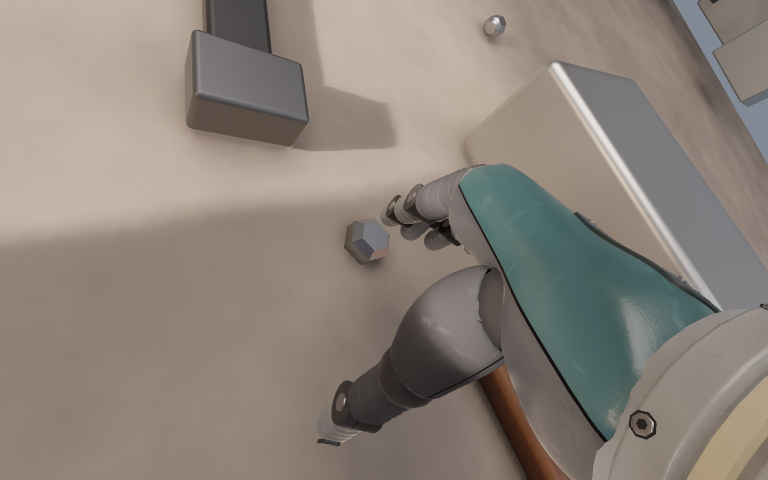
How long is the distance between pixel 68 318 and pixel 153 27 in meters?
0.19

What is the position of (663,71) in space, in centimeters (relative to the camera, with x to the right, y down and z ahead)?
(94.4, -56.9, 123.5)

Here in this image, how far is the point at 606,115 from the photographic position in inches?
12.53

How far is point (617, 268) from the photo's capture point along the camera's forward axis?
77mm

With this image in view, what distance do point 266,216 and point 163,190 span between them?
0.06 metres

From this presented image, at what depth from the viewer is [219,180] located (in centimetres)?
23.4

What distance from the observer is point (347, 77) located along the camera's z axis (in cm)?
33.6

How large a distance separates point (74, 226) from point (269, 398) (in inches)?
5.29

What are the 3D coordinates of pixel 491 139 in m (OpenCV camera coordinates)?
(0.108, -0.101, 0.368)

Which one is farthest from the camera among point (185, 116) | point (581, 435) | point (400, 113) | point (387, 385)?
point (400, 113)

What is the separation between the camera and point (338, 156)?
0.30 meters

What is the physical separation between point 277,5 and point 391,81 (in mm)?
121

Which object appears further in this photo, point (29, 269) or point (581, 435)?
point (29, 269)

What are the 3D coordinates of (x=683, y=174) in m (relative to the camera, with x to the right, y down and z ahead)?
(0.305, -0.067, 0.372)

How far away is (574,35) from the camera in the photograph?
2.593ft

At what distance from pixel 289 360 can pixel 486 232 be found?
0.526 ft

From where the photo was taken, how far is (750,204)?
1.30m

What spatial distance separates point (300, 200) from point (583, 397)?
0.741ft

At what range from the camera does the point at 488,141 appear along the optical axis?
0.37 metres

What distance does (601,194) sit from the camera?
303 mm

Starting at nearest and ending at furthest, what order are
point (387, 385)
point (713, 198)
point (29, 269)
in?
point (387, 385) < point (29, 269) < point (713, 198)

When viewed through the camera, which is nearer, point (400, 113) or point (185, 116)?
point (185, 116)
